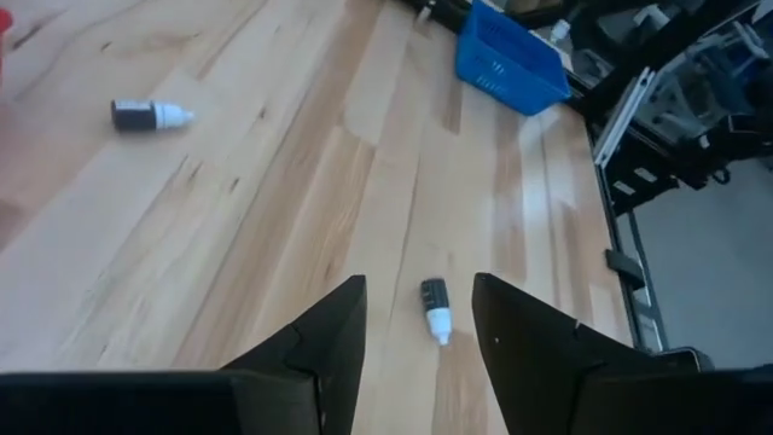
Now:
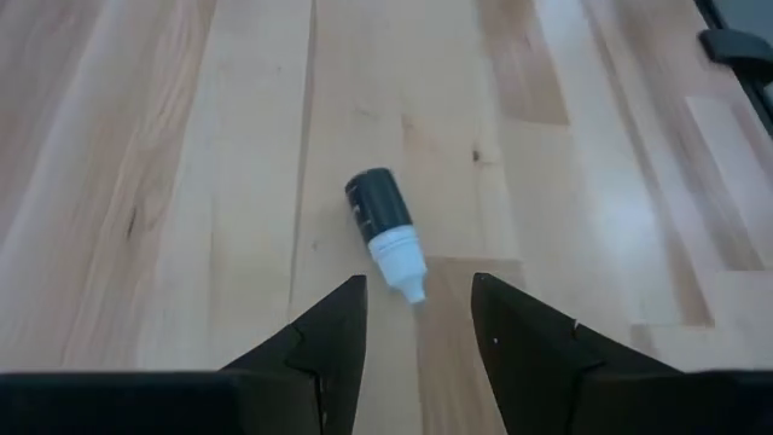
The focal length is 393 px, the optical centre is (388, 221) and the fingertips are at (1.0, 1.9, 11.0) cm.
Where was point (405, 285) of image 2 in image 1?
[439, 335]
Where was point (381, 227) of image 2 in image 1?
[436, 306]
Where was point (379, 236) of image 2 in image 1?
[433, 310]
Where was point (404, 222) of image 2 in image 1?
[445, 306]
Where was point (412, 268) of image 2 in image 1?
[444, 328]
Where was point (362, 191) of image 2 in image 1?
[430, 287]
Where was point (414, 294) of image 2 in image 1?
[443, 341]
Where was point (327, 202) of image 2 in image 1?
[409, 287]
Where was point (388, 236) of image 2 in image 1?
[437, 310]
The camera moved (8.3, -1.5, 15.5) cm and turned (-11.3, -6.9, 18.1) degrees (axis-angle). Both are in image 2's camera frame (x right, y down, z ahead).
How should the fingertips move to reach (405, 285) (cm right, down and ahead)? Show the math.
In image 1: (439, 335)
Lens distortion: small
Corrected for the turn = (439, 335) rotated by (11.3, 6.9, -18.1) degrees = (506, 229)
Parallax in x = 506 − 405 = 101 px
Pixels from centre = 506 − 388 = 118 px
Depth = (focal length × move right − pixels from centre × move ahead) ÷ parallax = (393 × 8.3 − 118 × 15.5) ÷ 101 = (3261.9 − 1829) ÷ 101 = 1432.9 ÷ 101 = 14.2 cm
Right of the camera = (x − centre x) × depth ÷ focal length = (405 − 388) × 14.2 ÷ 393 = 0.6 cm
Down from the camera = (y − centre y) × depth ÷ focal length = (285 − 221) × 14.2 ÷ 393 = 2.3 cm
From the fingertips = (right, down, depth) − fingertips = (0.6, 2.3, 14.2) − (1.0, 1.9, 11.0) = (-0.4, 0.4, 3.2) cm
Is that point where the fingertips would close? no
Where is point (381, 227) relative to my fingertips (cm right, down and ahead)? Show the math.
In image 1: (436, 306)
Lens distortion: small
Corrected for the turn = (436, 306) rotated by (11.3, 6.9, -18.1) degrees = (495, 203)
Parallax in x = 495 − 381 = 114 px
Pixels from centre = 495 − 388 = 107 px
Depth = (focal length × move right − pixels from centre × move ahead) ÷ parallax = (393 × 8.3 − 107 × 15.5) ÷ 114 = (3261.9 − 1658.5) ÷ 114 = 1603.4 ÷ 114 = 14.1 cm
Right of the camera = (x − centre x) × depth ÷ focal length = (381 − 388) × 14.1 ÷ 393 = -0.3 cm
Down from the camera = (y − centre y) × depth ÷ focal length = (227 − 221) × 14.1 ÷ 393 = 0.2 cm
From the fingertips = (right, down, depth) − fingertips = (-0.3, 0.2, 14.1) − (1.0, 1.9, 11.0) = (-1.3, -1.7, 3.1) cm
Is that point where the fingertips would close? no
